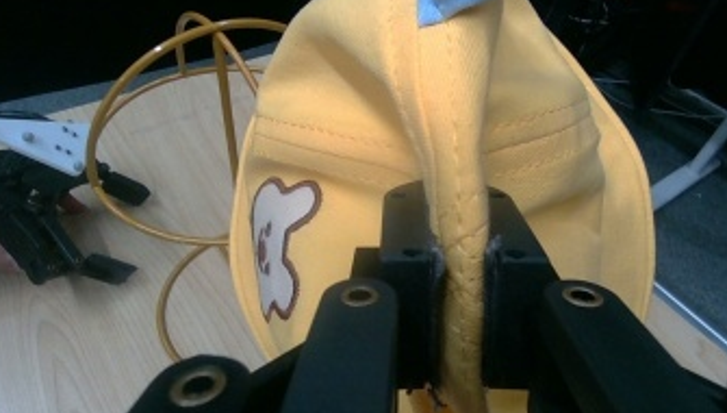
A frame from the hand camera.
For this image, determine the depth of the yellow cap at pixel <350, 159>. Use a full sentence.
The picture puts the yellow cap at pixel <350, 159> at a depth of 12.8 cm.

What is the depth value of the spot at pixel <68, 146>? Use a full sentence.
From the viewpoint of this photo, the spot at pixel <68, 146> is 37.0 cm away.

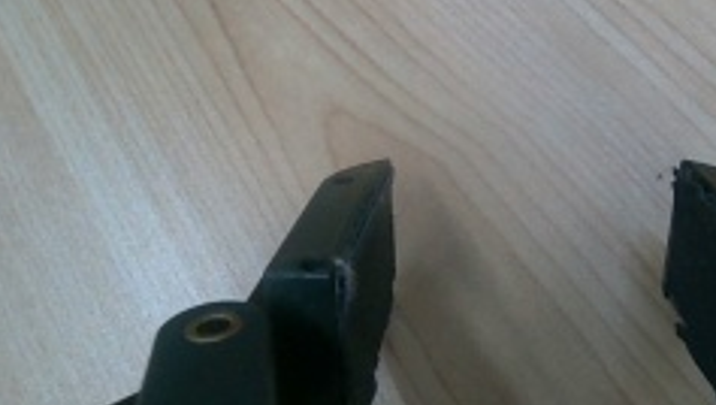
For this image, determine the depth of the spot at pixel <666, 110>. Use a full sentence.
The picture puts the spot at pixel <666, 110> at a depth of 11.5 cm.

What is the depth value of the spot at pixel <451, 352>? Use a full sentence.
From the viewpoint of this photo, the spot at pixel <451, 352> is 10.8 cm away.

